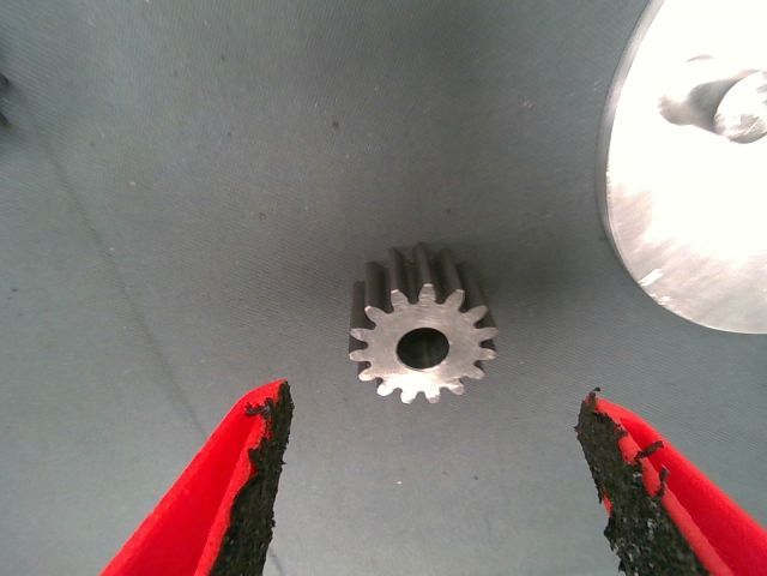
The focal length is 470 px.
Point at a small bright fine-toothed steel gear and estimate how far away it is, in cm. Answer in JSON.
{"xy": [424, 330], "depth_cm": 14.2}
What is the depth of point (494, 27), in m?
0.12
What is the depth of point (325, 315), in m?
0.16
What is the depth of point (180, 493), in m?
0.06
